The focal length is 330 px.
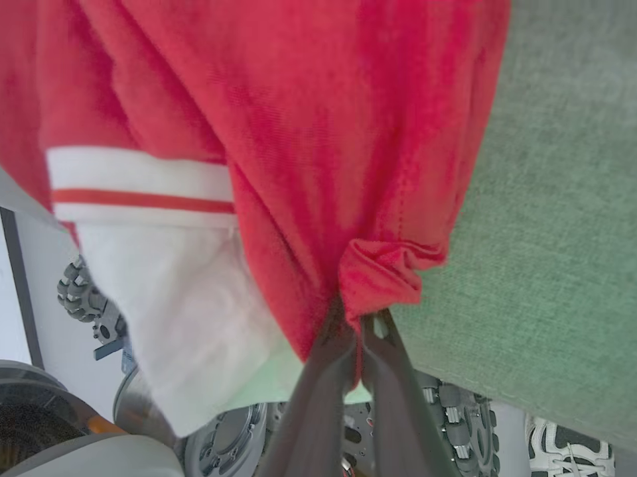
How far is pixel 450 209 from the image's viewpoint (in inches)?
3.37

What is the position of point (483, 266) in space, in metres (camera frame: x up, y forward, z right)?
(-0.009, 0.094, 0.049)

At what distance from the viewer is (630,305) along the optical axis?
7.9 cm

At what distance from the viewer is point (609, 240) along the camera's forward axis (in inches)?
3.01

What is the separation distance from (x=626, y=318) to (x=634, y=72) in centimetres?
6.4

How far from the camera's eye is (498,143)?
79 millimetres

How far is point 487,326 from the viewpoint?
0.331ft

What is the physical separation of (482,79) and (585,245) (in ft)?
0.169

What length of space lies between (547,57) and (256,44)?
0.066 m

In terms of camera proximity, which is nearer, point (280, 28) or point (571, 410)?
point (280, 28)

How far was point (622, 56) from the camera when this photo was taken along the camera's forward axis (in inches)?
2.33

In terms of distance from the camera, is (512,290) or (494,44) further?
(512,290)

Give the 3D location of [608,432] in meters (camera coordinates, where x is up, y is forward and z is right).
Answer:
(-0.063, 0.094, 0.094)

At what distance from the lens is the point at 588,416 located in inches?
3.85

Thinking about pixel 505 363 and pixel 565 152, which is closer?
pixel 565 152

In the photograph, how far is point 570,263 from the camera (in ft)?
0.271

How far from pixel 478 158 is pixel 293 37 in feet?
0.179

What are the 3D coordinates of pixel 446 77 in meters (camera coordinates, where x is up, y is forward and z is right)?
(0.036, 0.070, 0.028)

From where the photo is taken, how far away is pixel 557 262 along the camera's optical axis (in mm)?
84
